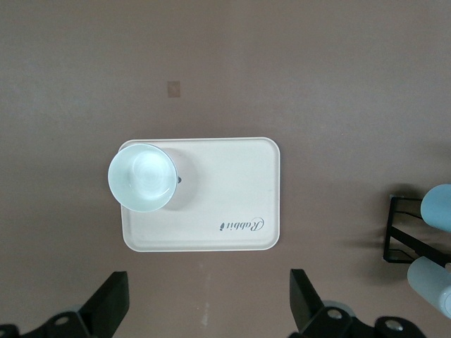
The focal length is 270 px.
Compared with the fingertips, the light blue cup at column 435, row 204 sits off to the side by 33.3 centimetres to the right.
